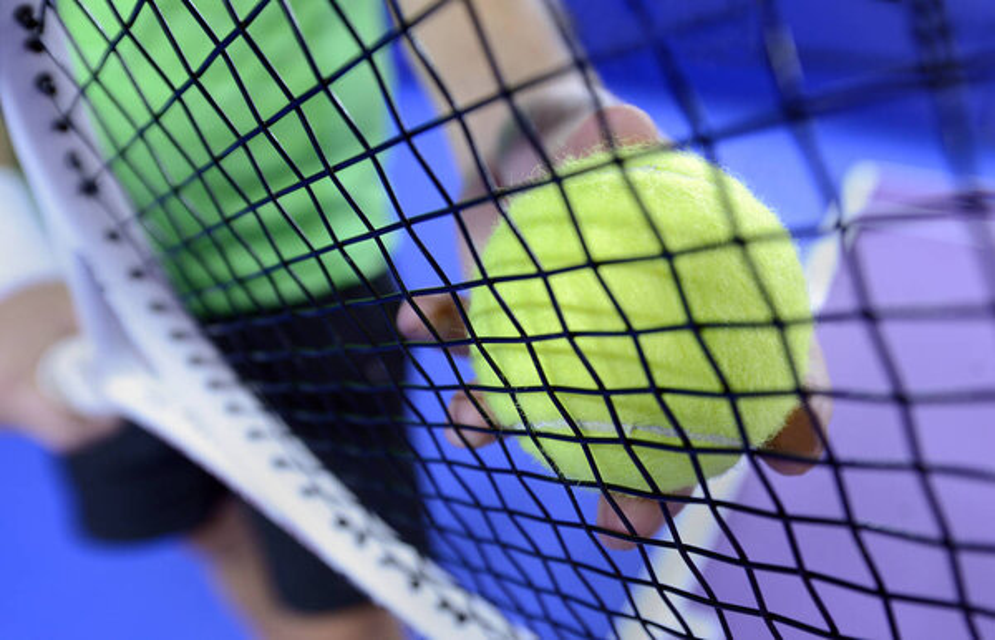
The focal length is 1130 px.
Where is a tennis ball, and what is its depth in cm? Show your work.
Pixel: (639, 319)
Edges: (473, 349), (805, 299)
Apparent span = sqrt((805 - 473)**2 + (349 - 299)**2) = 336 px
True span ~ 6.9 cm
Distance = focal length * true span / apparent span = 1130 * 6.9 / 336 = 23.2 cm
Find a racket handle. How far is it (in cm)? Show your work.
Pixel: (73, 378)
Edges: (52, 345), (98, 418)
Apparent span = sqrt((98 - 52)**2 + (418 - 345)**2) = 86 px
True span ~ 3.2 cm
Distance = focal length * true span / apparent span = 1130 * 3.2 / 86 = 42.0 cm
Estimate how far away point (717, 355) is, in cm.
22.9
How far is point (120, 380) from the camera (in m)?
0.37
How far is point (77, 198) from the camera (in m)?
0.33
